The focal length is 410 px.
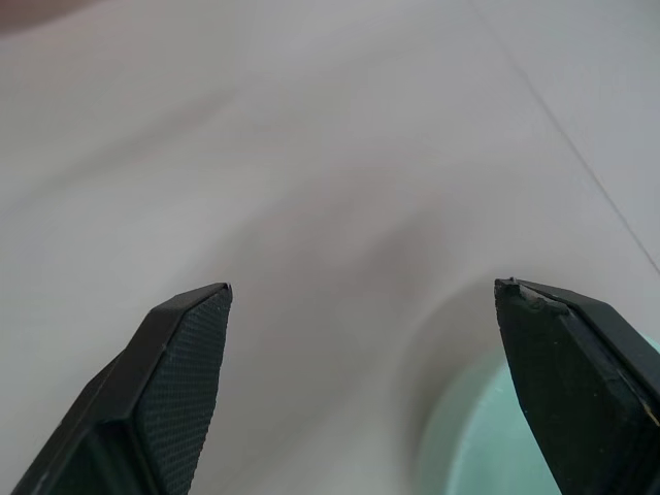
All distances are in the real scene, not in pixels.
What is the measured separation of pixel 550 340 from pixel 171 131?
0.16m

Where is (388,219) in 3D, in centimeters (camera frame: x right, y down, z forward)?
(3.1, -1.4, 20.2)

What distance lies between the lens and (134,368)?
0.06 meters

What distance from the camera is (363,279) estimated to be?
19.0 centimetres

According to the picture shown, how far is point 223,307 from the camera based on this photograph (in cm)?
9.7

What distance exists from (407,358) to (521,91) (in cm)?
18.8

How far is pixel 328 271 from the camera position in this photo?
185 millimetres

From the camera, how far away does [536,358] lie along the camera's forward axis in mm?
80

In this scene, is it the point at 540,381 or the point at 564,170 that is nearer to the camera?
the point at 540,381

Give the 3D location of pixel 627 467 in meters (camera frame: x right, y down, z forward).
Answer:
(0.044, 0.032, 0.059)

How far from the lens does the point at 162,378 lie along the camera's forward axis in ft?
0.21

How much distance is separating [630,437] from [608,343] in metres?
0.01

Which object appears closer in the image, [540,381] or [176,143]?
[540,381]

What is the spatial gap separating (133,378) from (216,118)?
0.14 m

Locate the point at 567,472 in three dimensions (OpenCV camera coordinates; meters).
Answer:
(0.043, 0.040, 0.071)

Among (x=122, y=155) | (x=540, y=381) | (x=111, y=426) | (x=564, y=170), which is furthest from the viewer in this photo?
(x=564, y=170)

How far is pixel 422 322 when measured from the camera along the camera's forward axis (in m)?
0.20

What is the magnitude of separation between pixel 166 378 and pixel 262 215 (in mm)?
121

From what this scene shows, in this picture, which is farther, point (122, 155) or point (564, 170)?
point (564, 170)

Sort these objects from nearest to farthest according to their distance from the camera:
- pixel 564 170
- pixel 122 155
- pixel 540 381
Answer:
1. pixel 540 381
2. pixel 122 155
3. pixel 564 170

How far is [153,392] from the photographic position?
6.1 centimetres

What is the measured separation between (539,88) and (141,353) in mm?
289

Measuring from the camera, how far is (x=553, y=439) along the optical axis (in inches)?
2.93
